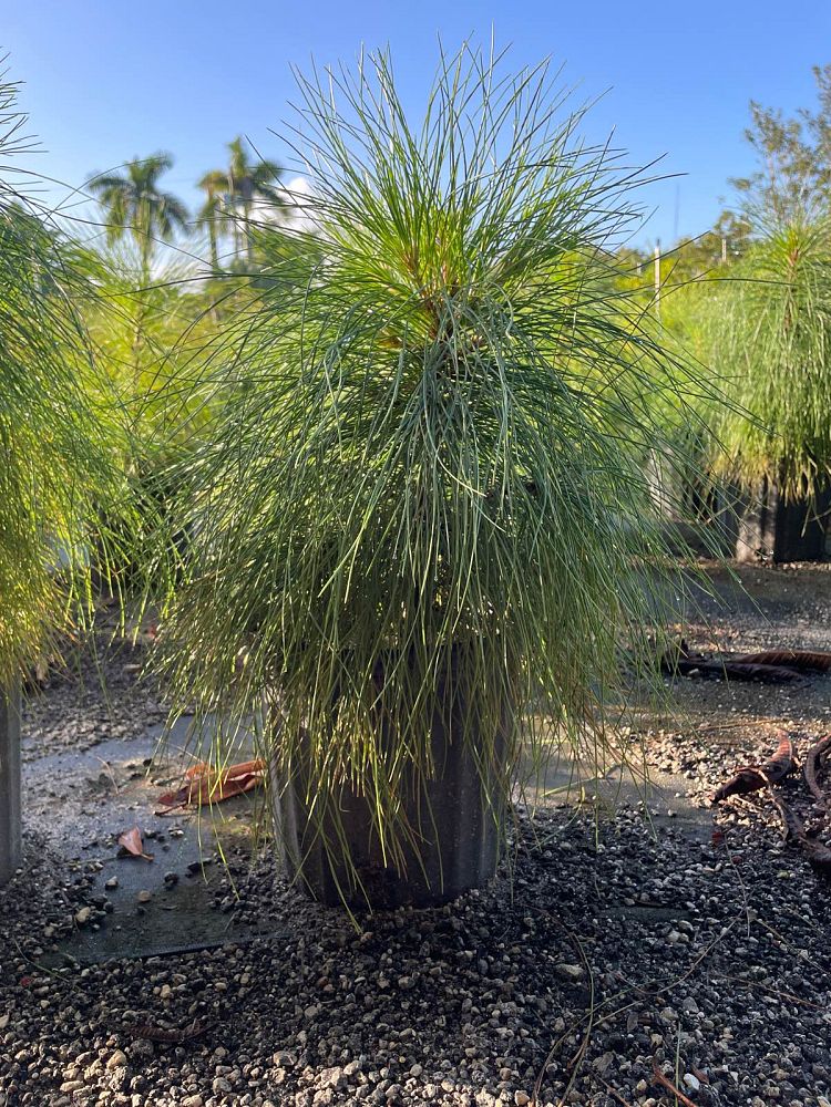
- Give your best guess for how wide the black plastic nursery pot at pixel (428, 817) is. (Unit: cm)
- 28 centimeters
- How far away does the black plastic nursery pot at pixel (428, 817) sit from the point where this was shot? (Unit: cm)
- 159 centimeters
